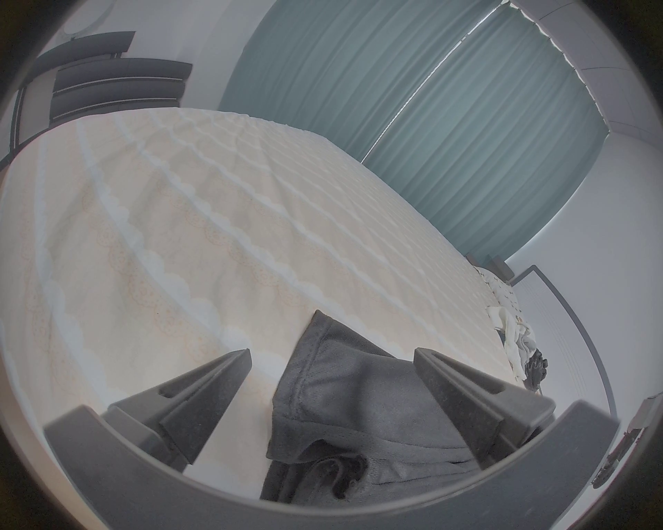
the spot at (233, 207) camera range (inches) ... 7.0
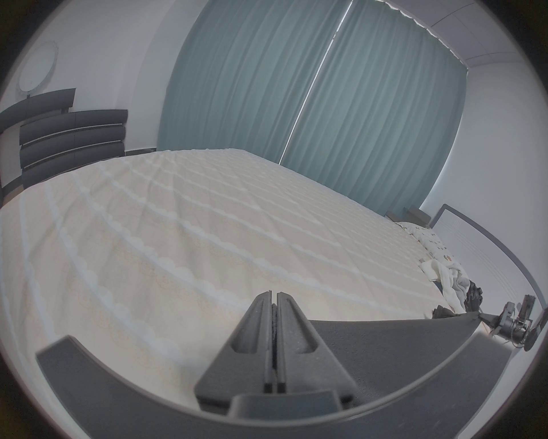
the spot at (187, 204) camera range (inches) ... 10.5
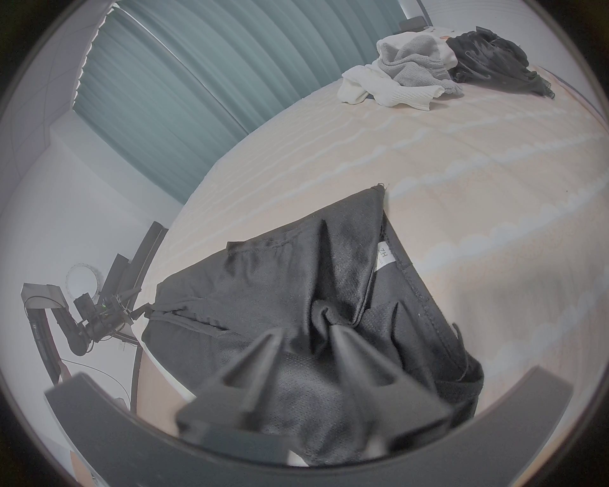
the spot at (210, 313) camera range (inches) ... 7.8
